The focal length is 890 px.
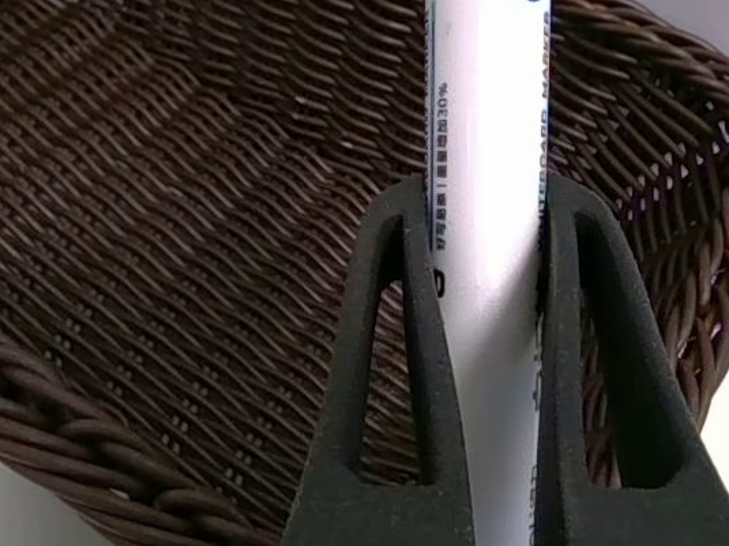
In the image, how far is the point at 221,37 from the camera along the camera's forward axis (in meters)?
0.331

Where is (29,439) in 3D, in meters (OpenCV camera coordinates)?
(-0.059, 0.029, 0.160)

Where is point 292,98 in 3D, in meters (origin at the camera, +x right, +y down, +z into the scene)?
(-0.027, -0.065, 0.331)

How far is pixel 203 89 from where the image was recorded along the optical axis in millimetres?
345

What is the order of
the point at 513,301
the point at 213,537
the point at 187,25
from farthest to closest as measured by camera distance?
the point at 187,25, the point at 213,537, the point at 513,301

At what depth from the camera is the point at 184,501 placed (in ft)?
0.530

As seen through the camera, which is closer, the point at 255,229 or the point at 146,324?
the point at 146,324

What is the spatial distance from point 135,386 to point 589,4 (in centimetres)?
17.5

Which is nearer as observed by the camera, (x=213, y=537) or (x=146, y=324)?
(x=213, y=537)

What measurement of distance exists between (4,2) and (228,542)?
27.1 cm

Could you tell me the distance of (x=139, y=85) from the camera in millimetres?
341

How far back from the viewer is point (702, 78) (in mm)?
246

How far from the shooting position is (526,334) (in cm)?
12.6

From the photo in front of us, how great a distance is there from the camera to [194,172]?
0.321 meters

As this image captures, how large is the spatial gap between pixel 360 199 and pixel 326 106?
3.6 centimetres

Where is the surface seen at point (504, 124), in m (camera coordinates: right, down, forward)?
(0.019, -0.021, 0.122)

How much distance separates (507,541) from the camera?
12.8 cm

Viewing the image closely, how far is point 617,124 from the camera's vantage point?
27.0 cm

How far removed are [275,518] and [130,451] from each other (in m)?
0.099

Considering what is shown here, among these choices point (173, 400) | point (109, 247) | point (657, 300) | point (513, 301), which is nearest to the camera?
point (513, 301)

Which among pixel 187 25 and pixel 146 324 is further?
pixel 187 25

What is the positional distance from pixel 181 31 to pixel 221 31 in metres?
0.020

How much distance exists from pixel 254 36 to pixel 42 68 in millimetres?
82
